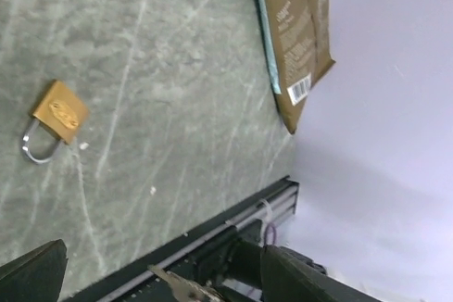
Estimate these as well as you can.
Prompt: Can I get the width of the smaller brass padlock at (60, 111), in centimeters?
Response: 3.4 centimeters

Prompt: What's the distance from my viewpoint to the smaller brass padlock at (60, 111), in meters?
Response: 0.255 meters

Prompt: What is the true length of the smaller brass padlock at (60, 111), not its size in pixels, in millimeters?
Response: 57 millimeters

